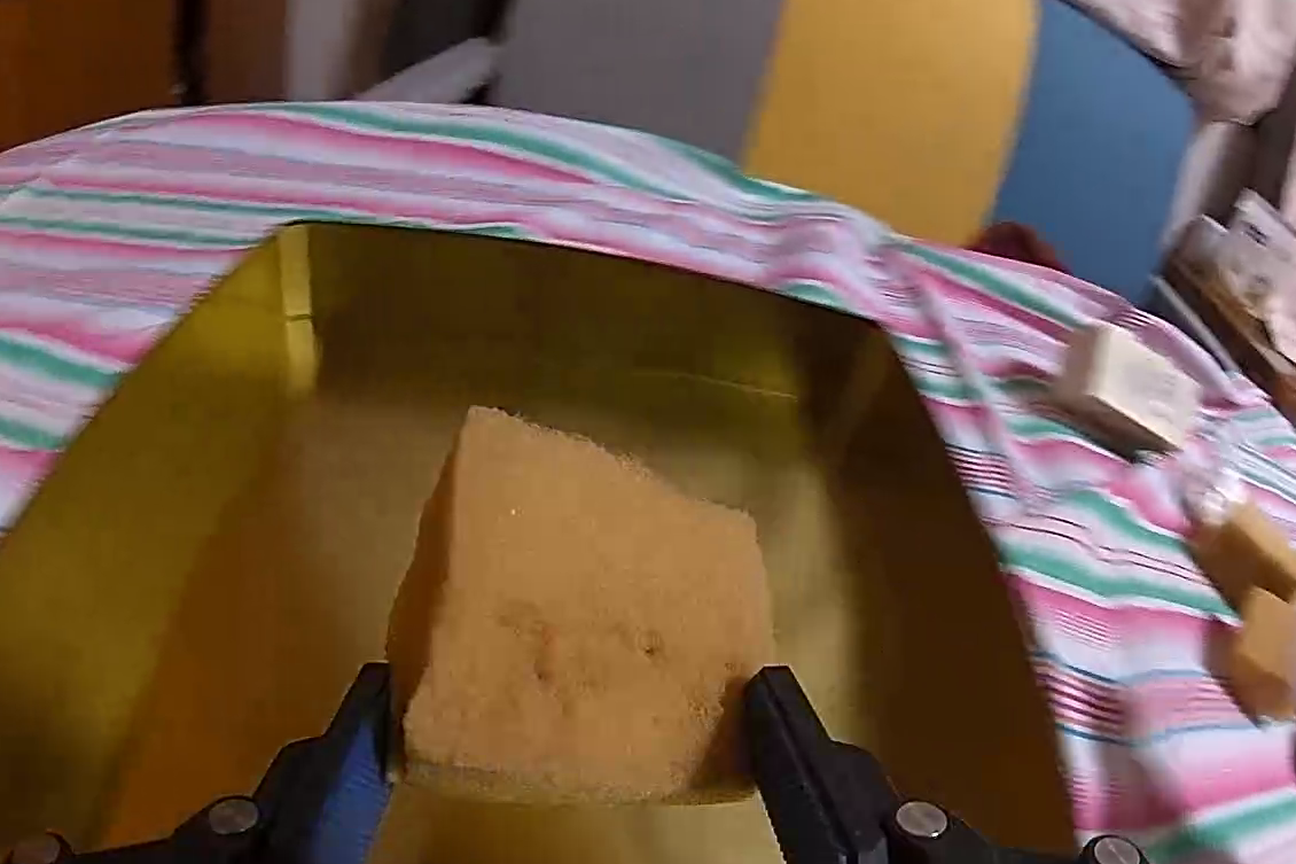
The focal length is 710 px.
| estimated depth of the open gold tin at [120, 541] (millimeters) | 193 |
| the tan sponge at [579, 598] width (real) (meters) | 0.07 |
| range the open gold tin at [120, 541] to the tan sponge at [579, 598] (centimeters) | 17 |
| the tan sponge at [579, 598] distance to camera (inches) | 4 |
